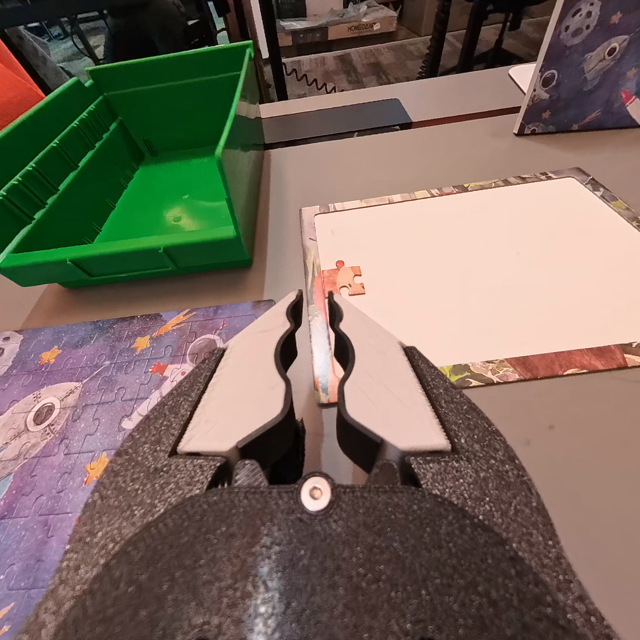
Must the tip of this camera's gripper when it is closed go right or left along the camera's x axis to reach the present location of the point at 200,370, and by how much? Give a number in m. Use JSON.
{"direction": "left", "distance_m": 0.038}

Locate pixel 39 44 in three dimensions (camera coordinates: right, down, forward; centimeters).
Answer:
(-171.2, -168.3, 163.8)

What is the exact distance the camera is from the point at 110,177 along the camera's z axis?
1.095 feet

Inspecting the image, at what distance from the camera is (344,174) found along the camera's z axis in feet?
1.07

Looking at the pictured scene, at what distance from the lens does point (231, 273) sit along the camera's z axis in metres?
0.25

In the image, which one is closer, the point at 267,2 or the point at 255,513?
the point at 255,513

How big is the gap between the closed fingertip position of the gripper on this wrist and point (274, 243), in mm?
143

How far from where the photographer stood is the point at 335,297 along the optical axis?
0.419 feet

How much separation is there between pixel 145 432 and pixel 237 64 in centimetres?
43.4

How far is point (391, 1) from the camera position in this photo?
2.99 m

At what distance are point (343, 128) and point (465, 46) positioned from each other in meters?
1.83

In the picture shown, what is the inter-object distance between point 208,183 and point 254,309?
225 millimetres

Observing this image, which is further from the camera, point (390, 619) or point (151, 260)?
point (151, 260)

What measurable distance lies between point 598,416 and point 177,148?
545 mm

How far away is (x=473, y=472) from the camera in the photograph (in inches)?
2.32

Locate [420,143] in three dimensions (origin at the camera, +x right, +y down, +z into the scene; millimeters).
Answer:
(131, -230, 350)

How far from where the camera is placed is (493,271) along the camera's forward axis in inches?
8.73

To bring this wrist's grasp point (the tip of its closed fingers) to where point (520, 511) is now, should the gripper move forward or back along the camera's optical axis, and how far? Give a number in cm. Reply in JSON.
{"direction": "back", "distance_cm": 10.0}

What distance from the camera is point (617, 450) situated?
0.15 meters

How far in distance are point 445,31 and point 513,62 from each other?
2.933 feet

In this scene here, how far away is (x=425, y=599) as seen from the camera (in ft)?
0.13

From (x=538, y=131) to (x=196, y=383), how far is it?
0.46 m

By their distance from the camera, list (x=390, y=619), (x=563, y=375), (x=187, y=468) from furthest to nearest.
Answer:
(x=563, y=375), (x=187, y=468), (x=390, y=619)

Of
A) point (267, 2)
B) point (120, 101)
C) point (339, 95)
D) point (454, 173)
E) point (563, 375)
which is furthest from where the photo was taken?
point (267, 2)

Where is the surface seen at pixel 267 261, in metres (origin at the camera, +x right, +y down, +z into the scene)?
(-0.050, -0.056, 0.258)

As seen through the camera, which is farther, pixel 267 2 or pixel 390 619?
pixel 267 2

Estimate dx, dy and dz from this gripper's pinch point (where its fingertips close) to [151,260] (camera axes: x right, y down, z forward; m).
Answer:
(-0.136, -0.034, 0.064)
